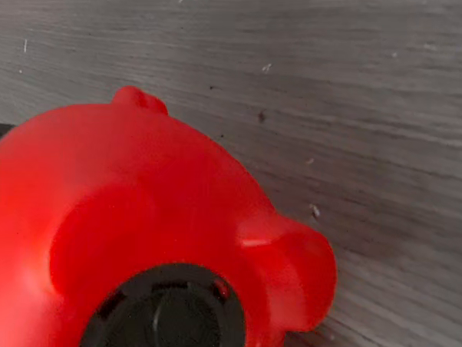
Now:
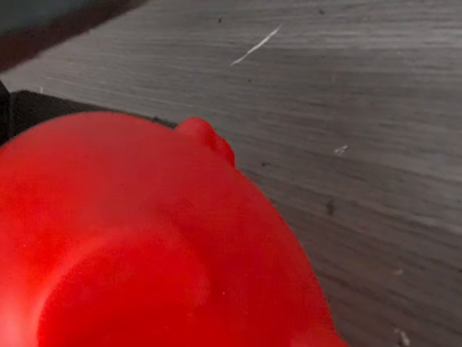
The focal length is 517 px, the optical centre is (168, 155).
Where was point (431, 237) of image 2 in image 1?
[331, 131]
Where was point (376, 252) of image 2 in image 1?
[295, 149]
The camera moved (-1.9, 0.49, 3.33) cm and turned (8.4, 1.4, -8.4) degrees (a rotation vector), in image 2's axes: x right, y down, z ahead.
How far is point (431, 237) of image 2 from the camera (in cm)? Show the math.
Match in image 1: (331, 131)
Lens distortion: small, but non-square pixels can throw off triangulation
Estimated depth ~ 12.6 cm
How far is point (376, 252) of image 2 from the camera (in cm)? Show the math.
Match in image 1: (295, 149)
Lens distortion: small, but non-square pixels can throw off triangulation
Estimated depth ~ 13.6 cm
